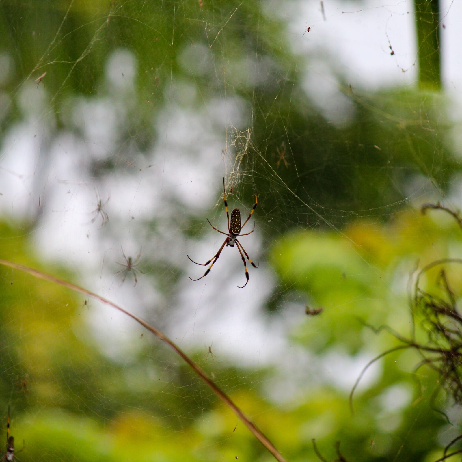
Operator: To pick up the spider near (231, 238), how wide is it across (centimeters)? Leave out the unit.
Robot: 5.6
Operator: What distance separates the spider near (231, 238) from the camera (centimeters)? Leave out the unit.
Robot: 42.9
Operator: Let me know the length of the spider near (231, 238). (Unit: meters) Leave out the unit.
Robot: 0.095
